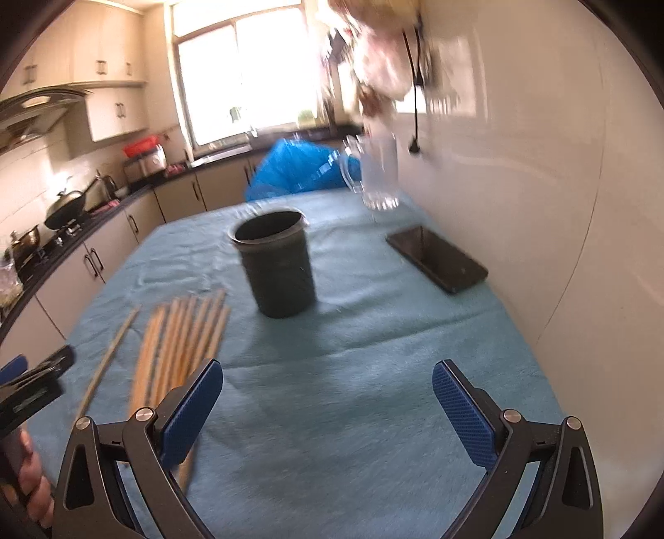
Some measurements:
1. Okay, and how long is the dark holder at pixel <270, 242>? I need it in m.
0.122 m or so.
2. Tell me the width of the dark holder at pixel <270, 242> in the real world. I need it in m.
Around 0.068 m across.
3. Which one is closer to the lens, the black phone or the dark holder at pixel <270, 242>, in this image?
Closer: the dark holder
